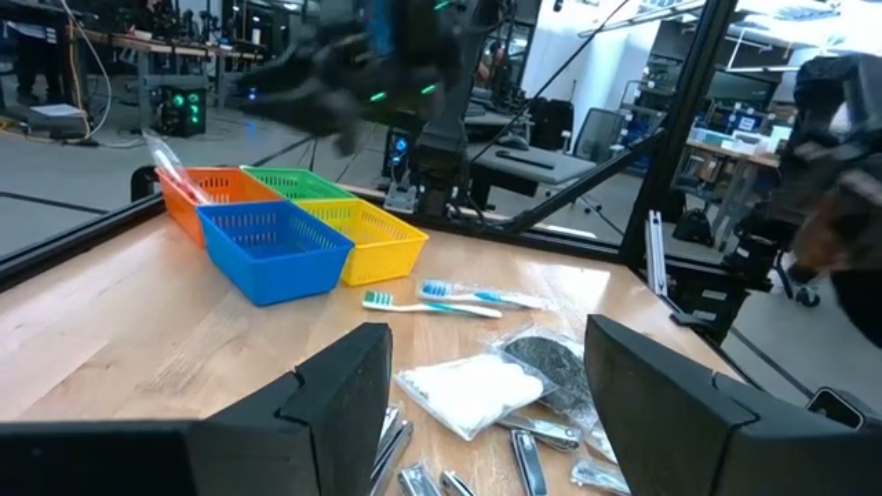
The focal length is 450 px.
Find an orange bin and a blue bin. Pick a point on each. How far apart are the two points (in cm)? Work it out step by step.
Orange bin: at (230, 186), depth ≈ 65.0 cm
Blue bin: at (280, 267), depth ≈ 42.1 cm
Offset in the image plane ≈ 19.3 cm
Depth offset = 65.0 - 42.1 = 22.9 cm
Distance = sqrt(offset in the image plane^2 + depth offset^2) = sqrt(19.3^2 + 22.9^2) = 29.9 cm
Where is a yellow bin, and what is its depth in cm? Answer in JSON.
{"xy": [365, 218], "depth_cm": 63.4}
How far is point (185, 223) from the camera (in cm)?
53.8
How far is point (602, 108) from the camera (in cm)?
378.4
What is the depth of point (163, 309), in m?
0.401
